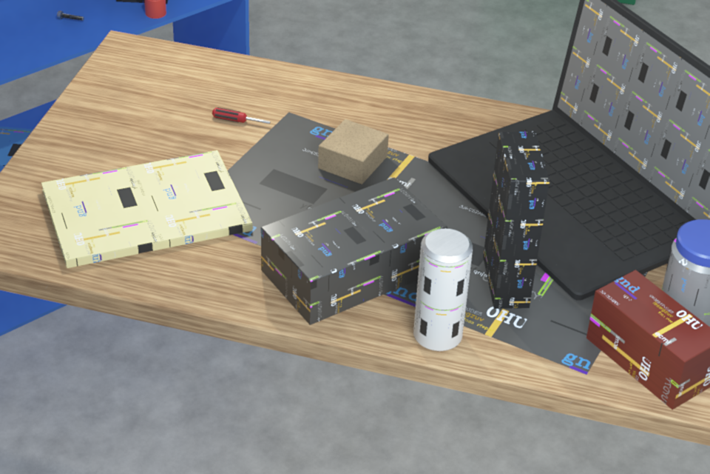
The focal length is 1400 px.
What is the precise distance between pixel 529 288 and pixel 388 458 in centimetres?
103.6

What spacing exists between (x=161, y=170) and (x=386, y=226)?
31.8 centimetres

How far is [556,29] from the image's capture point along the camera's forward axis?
3.657 metres

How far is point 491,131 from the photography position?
5.906 ft

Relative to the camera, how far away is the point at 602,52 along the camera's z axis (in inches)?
68.35

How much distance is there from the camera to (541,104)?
11.121 feet

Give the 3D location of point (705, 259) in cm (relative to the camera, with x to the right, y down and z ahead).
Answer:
(36.0, 2.3, 143.6)

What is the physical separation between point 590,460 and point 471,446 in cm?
21.5

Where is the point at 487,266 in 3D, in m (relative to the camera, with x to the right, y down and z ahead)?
(0.151, 0.034, 1.600)

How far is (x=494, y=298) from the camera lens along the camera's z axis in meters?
1.554

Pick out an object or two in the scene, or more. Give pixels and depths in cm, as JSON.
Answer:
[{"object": "book", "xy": [144, 208], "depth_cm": 165.6}, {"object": "can", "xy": [442, 289], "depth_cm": 144.3}]

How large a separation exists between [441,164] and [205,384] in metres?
1.042

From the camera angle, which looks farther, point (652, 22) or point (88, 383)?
point (652, 22)

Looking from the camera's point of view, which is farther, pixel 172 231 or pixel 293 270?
pixel 172 231

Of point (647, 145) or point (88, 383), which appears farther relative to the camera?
point (88, 383)

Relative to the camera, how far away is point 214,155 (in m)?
1.740

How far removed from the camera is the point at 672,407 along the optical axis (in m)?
1.449

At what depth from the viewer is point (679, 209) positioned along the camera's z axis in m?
1.684
